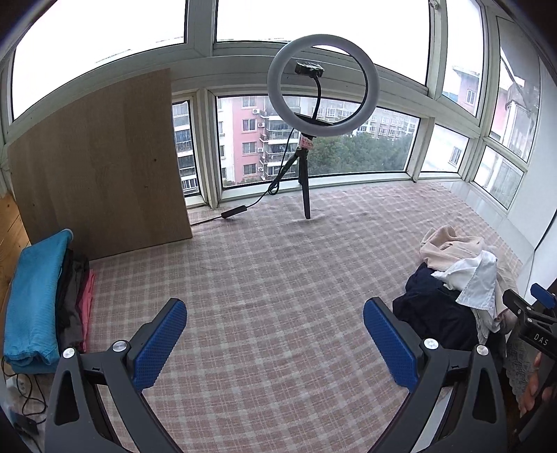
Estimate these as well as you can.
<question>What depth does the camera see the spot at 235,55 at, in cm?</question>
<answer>Its depth is about 35.5cm.</answer>
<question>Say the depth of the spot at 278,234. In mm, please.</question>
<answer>540mm from the camera.</answer>
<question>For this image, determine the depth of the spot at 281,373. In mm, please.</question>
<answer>Close to 286mm.</answer>
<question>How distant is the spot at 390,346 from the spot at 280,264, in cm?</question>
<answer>Roughly 39.2cm in a straight line.</answer>
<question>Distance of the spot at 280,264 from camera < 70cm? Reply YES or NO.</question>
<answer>YES</answer>
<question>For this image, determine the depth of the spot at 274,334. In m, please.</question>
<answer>Approximately 0.341m.</answer>
